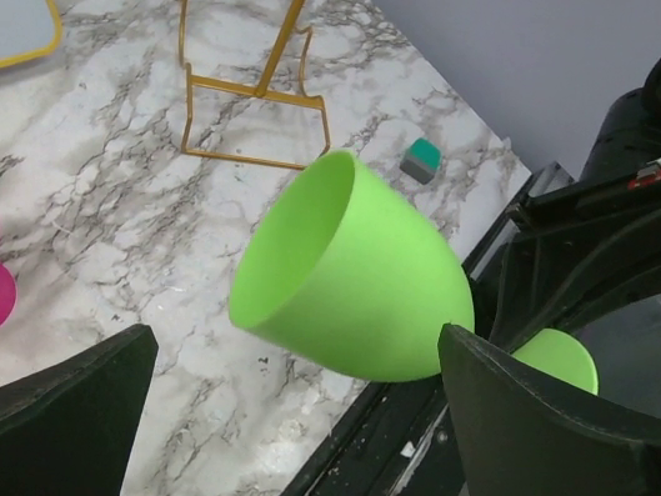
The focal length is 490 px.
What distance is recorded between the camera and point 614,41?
644 millimetres

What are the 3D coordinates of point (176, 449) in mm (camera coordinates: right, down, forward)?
(-128, 167, 395)

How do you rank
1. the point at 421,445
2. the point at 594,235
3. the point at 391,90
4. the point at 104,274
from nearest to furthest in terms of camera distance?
the point at 594,235, the point at 104,274, the point at 421,445, the point at 391,90

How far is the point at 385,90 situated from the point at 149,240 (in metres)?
0.399

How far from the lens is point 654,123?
1.009ft

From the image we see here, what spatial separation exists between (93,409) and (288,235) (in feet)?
0.465

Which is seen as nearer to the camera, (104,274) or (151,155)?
(104,274)

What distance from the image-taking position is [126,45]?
0.536 meters

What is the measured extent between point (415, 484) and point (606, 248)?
0.320 metres

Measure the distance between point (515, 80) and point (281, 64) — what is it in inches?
13.96

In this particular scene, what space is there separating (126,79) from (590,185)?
0.457 meters

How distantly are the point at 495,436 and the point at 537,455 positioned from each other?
0.066ft

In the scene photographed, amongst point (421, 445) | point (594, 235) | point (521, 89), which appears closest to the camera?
point (594, 235)

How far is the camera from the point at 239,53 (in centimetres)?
60.2

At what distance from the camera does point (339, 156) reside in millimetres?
205

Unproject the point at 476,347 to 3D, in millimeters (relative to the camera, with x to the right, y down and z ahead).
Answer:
(36, 25, 120)

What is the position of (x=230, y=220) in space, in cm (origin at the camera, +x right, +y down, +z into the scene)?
(-10.3, -2.8, 50.4)

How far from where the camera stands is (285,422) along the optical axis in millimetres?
442

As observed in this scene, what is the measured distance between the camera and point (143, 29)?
55.4 cm

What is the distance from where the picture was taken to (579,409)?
8.2 centimetres

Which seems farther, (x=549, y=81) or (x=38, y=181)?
(x=549, y=81)

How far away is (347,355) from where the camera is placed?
0.188m

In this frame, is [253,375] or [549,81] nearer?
[253,375]
